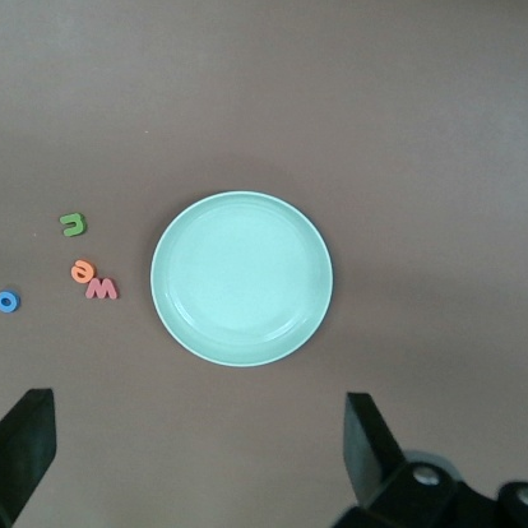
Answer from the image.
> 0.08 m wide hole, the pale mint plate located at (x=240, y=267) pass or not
nope
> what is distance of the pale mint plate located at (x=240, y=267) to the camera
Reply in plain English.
The camera is separated from the pale mint plate located at (x=240, y=267) by 559 mm.
